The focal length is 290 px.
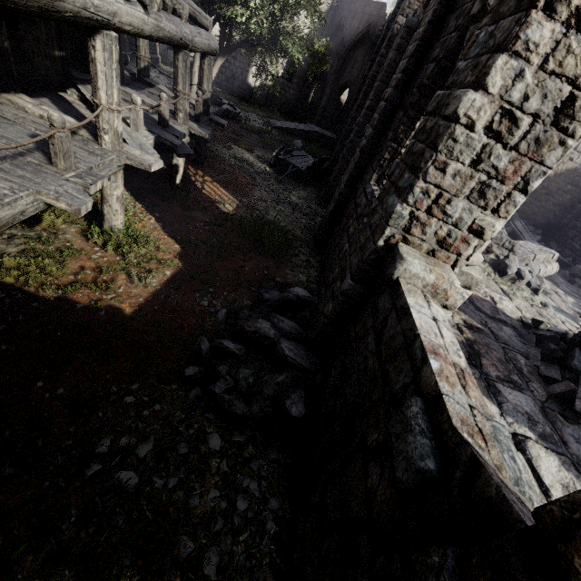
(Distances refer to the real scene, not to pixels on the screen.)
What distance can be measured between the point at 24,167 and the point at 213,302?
3676 mm

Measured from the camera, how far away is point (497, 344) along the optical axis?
5629 millimetres

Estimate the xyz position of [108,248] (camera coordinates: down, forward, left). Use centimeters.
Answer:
(-92, 633, 397)

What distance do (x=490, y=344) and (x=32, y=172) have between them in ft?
26.3

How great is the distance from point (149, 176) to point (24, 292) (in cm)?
610

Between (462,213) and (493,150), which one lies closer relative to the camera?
(493,150)

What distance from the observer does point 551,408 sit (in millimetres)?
4625

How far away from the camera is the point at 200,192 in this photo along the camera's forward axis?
33.4 ft

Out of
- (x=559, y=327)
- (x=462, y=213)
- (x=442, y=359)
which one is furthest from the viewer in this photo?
(x=559, y=327)

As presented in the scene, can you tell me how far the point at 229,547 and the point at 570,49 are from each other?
6.42 meters

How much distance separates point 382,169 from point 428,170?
13.4 ft

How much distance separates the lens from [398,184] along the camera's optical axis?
422 centimetres

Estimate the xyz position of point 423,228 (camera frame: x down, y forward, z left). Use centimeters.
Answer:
(-84, 392, -180)

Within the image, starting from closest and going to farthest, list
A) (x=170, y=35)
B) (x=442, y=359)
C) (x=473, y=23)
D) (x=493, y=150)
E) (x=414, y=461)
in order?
(x=414, y=461) < (x=442, y=359) < (x=493, y=150) < (x=473, y=23) < (x=170, y=35)

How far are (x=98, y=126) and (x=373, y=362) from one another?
20.1 feet

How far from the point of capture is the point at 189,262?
7.16 metres

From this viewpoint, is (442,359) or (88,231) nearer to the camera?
(442,359)

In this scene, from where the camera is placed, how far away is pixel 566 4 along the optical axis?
2637 millimetres

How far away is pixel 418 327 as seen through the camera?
290 centimetres

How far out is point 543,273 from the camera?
36.7ft

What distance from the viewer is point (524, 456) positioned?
11.7ft

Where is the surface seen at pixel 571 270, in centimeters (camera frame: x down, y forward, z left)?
(-97, 1441, -1393)

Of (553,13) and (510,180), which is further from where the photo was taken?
(510,180)
